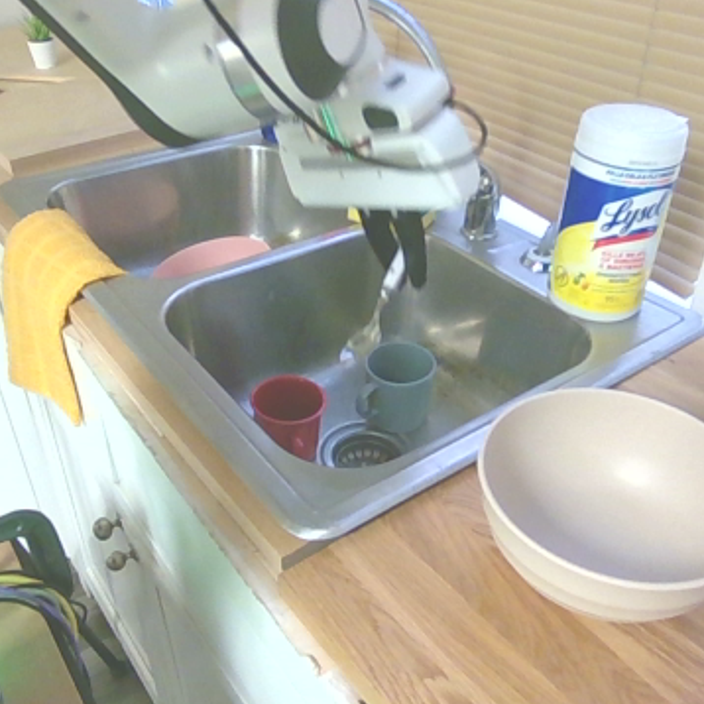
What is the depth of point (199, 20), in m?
0.539
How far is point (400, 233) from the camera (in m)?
0.724
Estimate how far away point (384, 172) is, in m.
0.672
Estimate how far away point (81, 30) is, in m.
0.493
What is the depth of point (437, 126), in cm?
61.8
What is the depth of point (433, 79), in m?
0.620
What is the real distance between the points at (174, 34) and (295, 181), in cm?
23.0
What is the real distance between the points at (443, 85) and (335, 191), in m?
0.152
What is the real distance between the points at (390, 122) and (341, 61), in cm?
9.0
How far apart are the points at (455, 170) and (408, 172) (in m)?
0.045
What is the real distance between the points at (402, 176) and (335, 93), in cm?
13.4
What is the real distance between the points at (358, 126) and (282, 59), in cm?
12.7
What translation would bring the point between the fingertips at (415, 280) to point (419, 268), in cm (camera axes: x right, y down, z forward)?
0.1, -0.9, -2.1
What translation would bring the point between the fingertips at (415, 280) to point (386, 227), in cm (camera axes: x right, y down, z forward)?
-3.2, -4.6, -3.9
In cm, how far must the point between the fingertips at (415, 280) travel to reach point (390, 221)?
7.8
